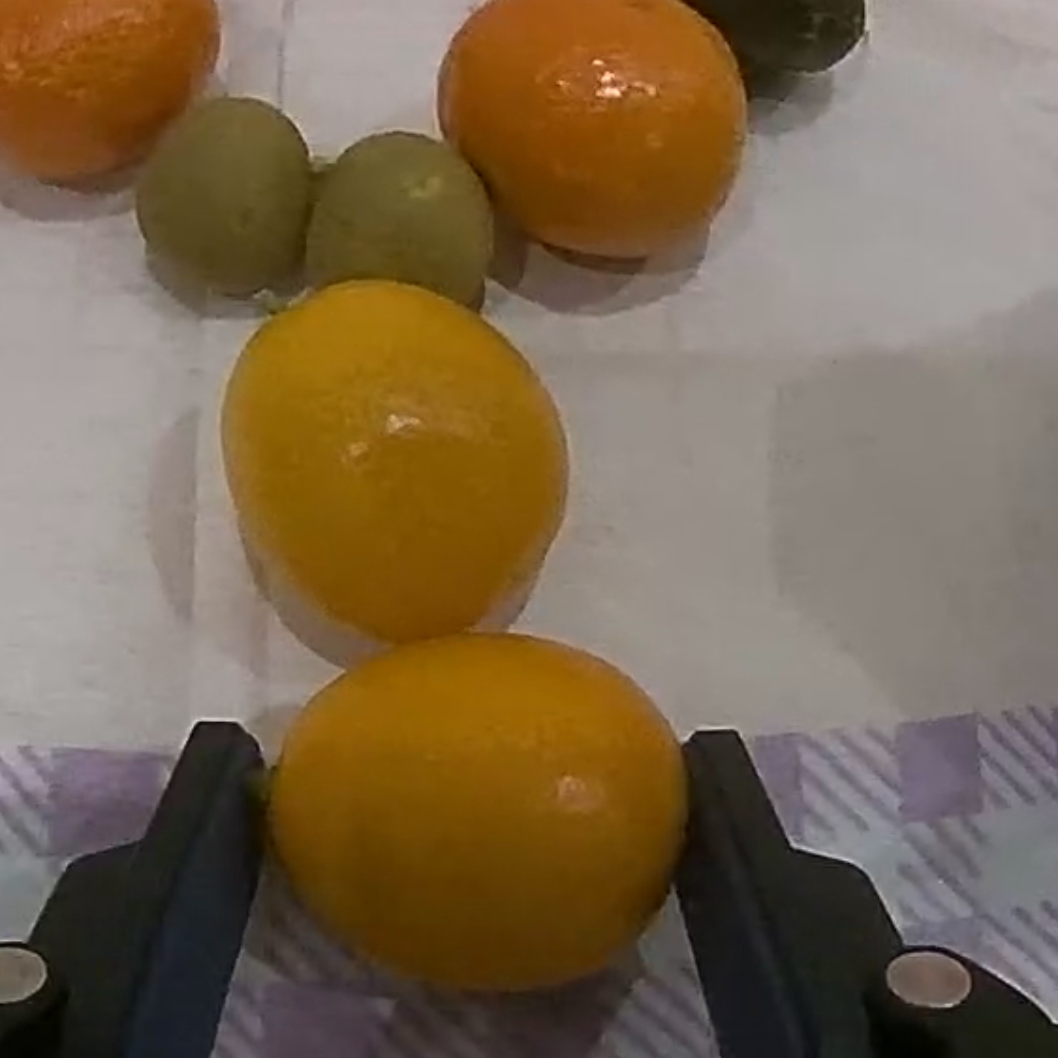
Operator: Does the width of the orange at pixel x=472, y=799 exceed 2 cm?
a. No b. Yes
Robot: b
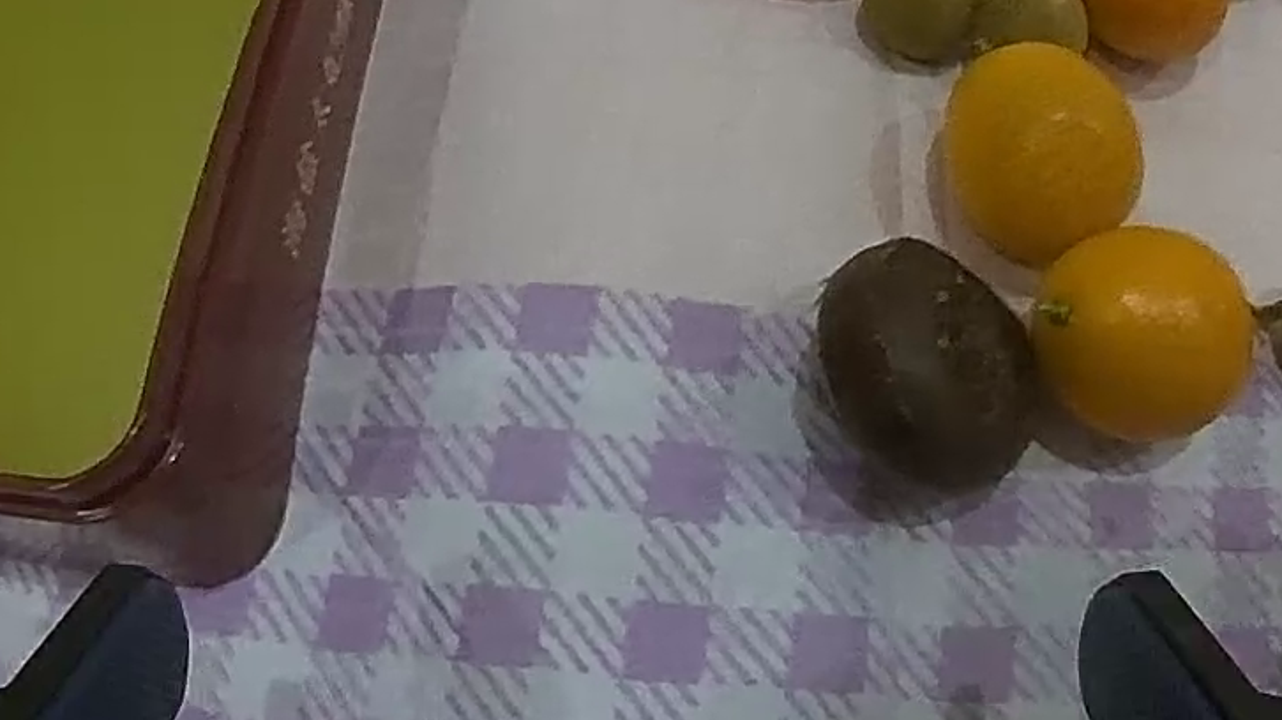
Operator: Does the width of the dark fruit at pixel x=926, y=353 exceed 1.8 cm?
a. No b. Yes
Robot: b
